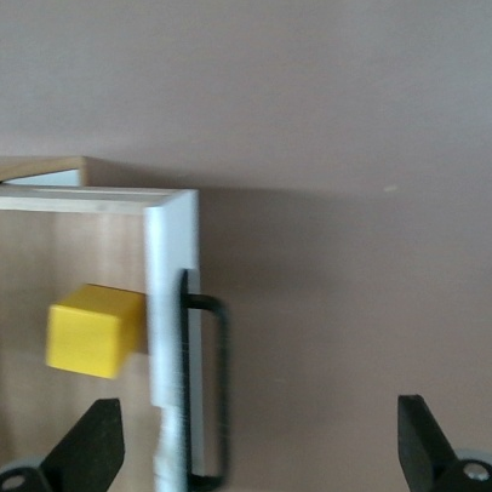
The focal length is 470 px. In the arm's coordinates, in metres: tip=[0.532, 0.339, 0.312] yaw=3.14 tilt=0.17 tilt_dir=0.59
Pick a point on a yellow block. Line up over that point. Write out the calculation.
Yellow block: at (98, 322)
Where the gripper would land: (320, 226)
Error right in the image: about -0.149 m
Error up in the image: about -0.038 m
Image right, in the arm's axes = (cos(yaw), sin(yaw)) = (cos(3.14), sin(3.14)) = (-1.000, 0.002)
Image up, in the arm's axes = (-sin(yaw), cos(yaw)) = (-0.002, -1.000)
Move = error right * image right + error up * image up = -0.149 * (-1.000, 0.002) + (-0.038) * (-0.002, -1.000) = (0.149, 0.038) m
Goal = tip + move = (0.532, 0.339) + (0.149, 0.038) = (0.681, 0.377) m
Distance to move = sqrt(0.149^2 + 0.038^2) = 0.154 m
Already lined up (within 0.02 m)? 0.154 >= 0.02, so no
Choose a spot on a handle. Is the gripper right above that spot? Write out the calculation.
Handle: at (198, 482)
Where the gripper would land: (320, 226)
Error right in the image: about -0.089 m
Error up in the image: about -0.179 m
Image right, in the arm's axes = (cos(yaw), sin(yaw)) = (cos(3.14), sin(3.14)) = (-1.000, 0.002)
Image up, in the arm's axes = (-sin(yaw), cos(yaw)) = (-0.002, -1.000)
Move = error right * image right + error up * image up = -0.089 * (-1.000, 0.002) + (-0.179) * (-0.002, -1.000) = (0.089, 0.179) m
Goal = tip + move = (0.532, 0.339) + (0.089, 0.179) = (0.621, 0.518) m
Distance to move = sqrt(0.089^2 + 0.179^2) = 0.200 m
Lined up (within 0.02 m)? 0.200 >= 0.02, so no
